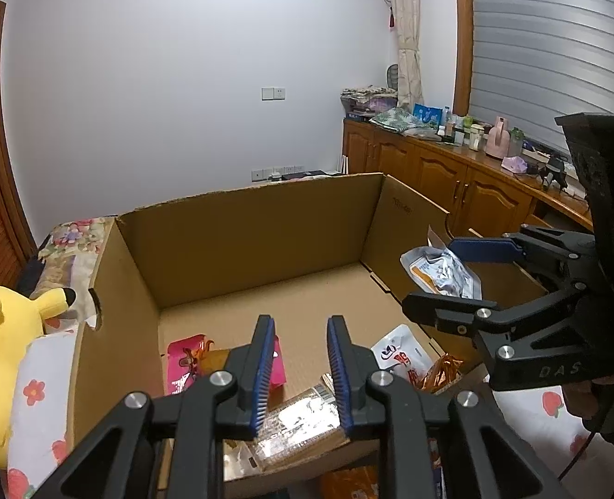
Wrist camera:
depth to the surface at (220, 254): 0.280 meters
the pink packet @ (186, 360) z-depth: 0.223 meters
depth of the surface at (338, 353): 0.089 meters
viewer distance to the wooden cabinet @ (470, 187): 1.187 meters
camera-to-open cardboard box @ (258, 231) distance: 0.285 meters
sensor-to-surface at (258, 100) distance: 1.655 meters
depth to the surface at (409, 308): 0.140 meters
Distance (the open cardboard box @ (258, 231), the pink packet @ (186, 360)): 0.145 meters
